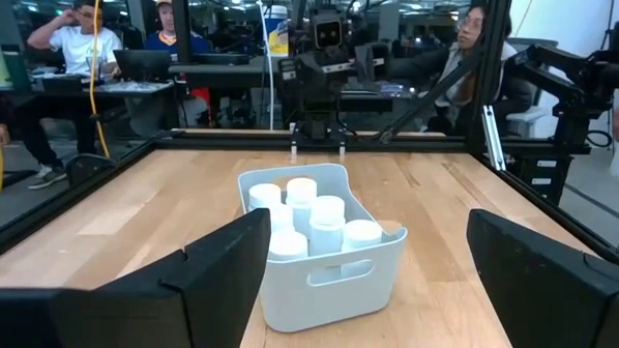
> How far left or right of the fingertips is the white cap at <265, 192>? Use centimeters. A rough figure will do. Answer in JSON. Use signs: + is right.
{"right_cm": -9}
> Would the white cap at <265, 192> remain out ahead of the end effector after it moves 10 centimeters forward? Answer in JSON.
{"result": true}
